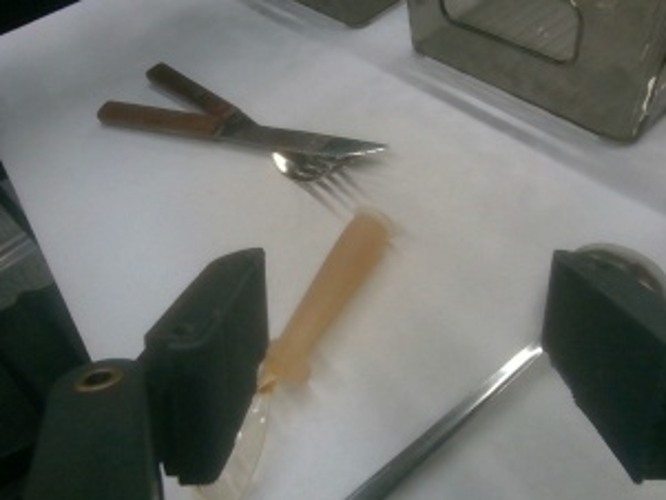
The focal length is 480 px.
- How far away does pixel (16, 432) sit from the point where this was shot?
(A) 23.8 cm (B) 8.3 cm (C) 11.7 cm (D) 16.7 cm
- A
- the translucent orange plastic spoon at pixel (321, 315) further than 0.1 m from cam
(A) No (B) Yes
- B
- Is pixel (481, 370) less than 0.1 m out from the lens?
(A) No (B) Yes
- A
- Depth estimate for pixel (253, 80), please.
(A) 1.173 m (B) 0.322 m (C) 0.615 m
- B
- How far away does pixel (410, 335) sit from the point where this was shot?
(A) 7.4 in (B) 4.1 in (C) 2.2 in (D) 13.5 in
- A
